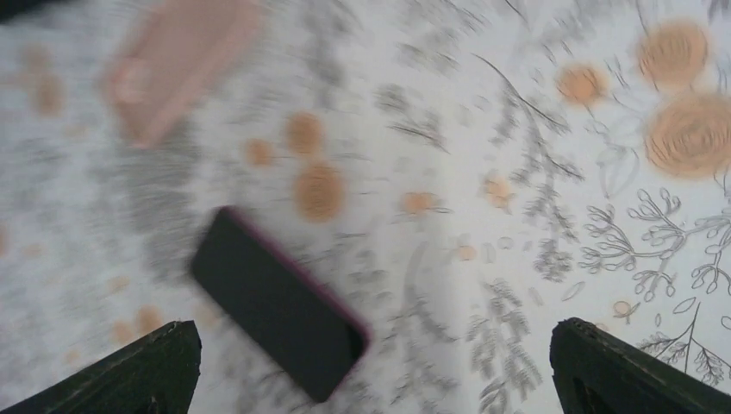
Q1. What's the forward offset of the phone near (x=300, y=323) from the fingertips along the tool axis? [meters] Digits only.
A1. 0.124

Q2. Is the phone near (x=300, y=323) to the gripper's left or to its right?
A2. left

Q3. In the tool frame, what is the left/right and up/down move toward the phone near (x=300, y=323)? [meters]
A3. 0.049 to the left / 0.108 down

